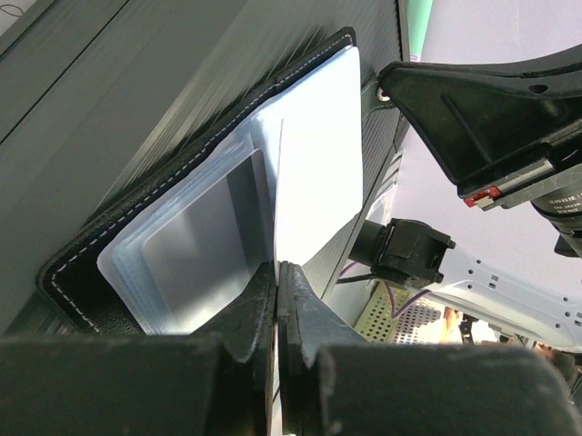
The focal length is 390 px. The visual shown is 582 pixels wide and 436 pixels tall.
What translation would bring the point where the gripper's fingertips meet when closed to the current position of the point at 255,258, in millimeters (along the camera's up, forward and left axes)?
(4, 7, 10)

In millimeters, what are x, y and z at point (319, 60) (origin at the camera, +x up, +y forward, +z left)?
(64, 160, -12)

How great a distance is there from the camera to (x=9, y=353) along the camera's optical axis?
3.2 cm

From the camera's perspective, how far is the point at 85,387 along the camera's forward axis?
30 mm

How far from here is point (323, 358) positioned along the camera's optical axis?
0.108 ft

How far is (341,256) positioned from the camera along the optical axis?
267mm

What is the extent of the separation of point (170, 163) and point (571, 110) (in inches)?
7.36

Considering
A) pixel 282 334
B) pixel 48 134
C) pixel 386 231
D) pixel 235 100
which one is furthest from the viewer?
pixel 386 231

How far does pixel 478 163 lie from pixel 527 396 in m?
0.22

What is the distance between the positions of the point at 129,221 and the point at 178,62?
4.8 centimetres

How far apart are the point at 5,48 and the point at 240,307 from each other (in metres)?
0.13

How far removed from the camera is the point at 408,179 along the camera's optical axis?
32.89 inches

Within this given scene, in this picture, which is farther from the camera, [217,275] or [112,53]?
[217,275]

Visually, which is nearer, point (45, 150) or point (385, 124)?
point (45, 150)

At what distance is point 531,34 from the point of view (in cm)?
63.1

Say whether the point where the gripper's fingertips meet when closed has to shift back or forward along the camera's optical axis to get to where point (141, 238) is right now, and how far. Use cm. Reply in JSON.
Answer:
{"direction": "back", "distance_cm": 4.4}

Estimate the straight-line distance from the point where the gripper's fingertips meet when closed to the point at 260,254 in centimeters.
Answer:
1.3

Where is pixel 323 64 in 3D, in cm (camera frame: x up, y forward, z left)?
(6.3, 16.1, -1.3)

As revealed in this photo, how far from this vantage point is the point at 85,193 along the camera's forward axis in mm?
97

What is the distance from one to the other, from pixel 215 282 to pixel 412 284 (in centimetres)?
40.6

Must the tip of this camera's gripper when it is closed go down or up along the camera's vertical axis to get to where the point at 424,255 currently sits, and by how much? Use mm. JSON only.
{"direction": "down", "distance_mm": 27}

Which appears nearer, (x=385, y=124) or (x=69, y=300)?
(x=69, y=300)

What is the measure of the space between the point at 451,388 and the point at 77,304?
9.3 centimetres

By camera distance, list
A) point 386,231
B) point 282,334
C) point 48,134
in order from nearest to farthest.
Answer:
1. point 282,334
2. point 48,134
3. point 386,231

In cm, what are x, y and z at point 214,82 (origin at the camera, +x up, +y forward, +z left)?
(4.2, 12.2, 2.4)

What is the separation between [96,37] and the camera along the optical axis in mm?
124

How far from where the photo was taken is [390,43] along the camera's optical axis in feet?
0.79
